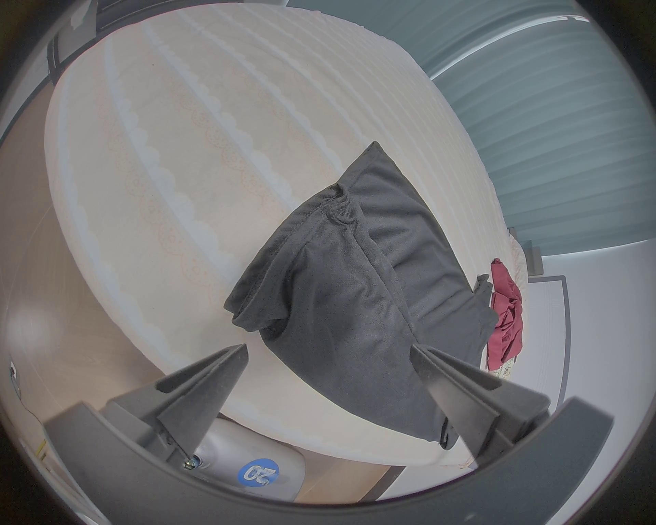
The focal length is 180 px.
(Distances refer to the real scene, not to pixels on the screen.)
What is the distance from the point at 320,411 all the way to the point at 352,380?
43 mm

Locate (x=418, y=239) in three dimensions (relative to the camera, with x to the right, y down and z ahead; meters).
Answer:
(0.128, -0.032, 0.232)

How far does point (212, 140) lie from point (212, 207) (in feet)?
0.214

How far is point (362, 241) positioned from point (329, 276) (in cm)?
5.4

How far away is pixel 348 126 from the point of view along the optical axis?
202 millimetres

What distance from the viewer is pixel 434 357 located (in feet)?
0.224

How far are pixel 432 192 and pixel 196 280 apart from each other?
1.224ft

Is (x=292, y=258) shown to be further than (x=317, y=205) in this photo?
No

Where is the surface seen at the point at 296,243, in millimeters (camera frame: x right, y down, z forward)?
(-25, -15, 144)

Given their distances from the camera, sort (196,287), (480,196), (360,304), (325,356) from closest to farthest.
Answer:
(196,287) < (325,356) < (360,304) < (480,196)

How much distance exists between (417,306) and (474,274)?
29.7 centimetres

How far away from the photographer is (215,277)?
4.54 inches

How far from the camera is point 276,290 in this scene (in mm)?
130

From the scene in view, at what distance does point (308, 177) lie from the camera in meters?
0.162

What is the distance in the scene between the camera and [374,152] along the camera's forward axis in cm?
21.2

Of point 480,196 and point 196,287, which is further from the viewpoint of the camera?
point 480,196

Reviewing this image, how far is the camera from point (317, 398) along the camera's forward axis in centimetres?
14.1

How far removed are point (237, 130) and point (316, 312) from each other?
180mm

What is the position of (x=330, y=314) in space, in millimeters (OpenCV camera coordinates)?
(3, 46, 150)

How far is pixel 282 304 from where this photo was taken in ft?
0.436

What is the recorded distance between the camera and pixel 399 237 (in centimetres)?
21.2

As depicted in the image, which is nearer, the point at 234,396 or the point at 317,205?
the point at 234,396

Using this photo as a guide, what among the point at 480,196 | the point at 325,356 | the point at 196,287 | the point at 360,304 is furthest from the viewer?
the point at 480,196
